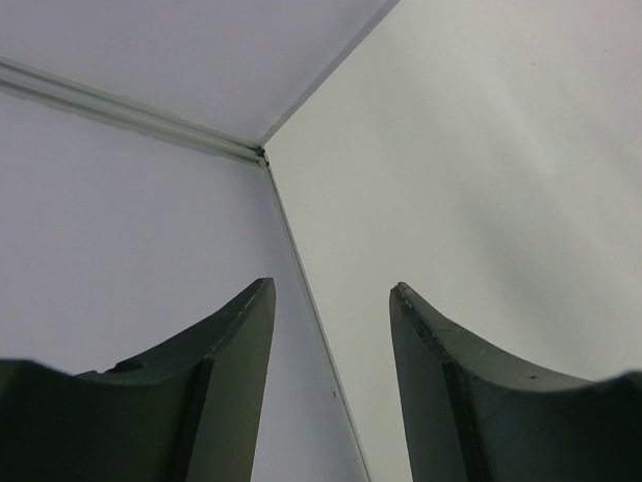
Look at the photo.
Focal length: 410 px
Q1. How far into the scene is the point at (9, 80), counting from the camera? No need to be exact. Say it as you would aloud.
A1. four hundred ninety-three millimetres

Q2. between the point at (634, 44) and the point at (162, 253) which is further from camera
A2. the point at (162, 253)

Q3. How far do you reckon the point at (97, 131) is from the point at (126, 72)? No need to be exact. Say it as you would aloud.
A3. ninety-two millimetres

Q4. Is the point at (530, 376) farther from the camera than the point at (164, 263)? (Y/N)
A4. N

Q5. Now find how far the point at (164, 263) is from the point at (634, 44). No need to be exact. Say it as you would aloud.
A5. five hundred fifty-six millimetres

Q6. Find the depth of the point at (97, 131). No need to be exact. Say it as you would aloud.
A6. five hundred sixty-five millimetres

